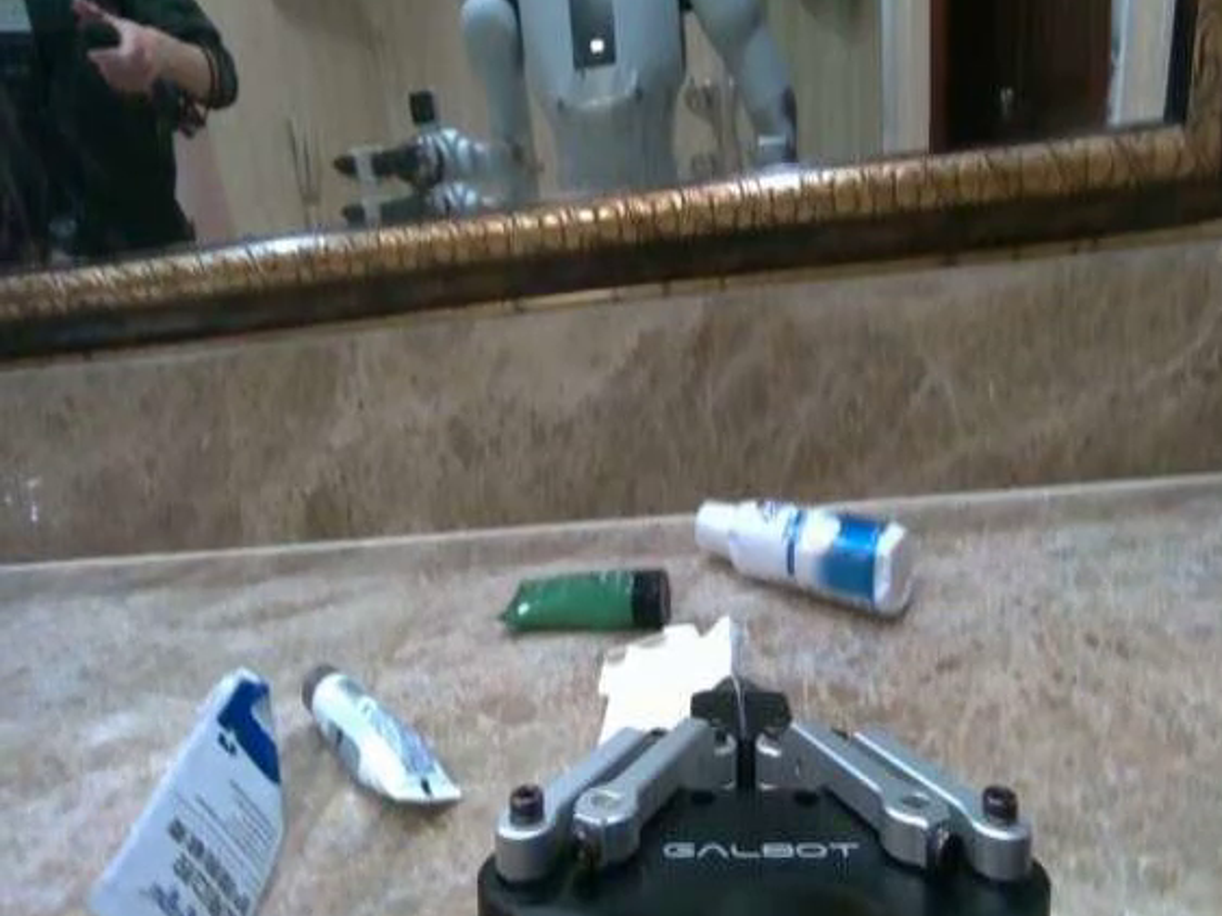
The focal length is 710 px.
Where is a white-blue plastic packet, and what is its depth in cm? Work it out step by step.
Position in the image: (200, 823)
Edge pixels: (149, 799), (274, 862)
Apparent size = sqrt((274 - 149)^2 + (862 - 799)^2) = 140 px
True size: about 5.3 cm
Depth = focal length * true size / apparent size = 710 * 5.3 / 140 = 26.9 cm
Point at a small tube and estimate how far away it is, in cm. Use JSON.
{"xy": [374, 734], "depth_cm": 32.7}
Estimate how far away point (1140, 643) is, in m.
0.341
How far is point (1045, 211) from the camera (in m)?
0.442
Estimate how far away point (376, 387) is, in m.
0.530
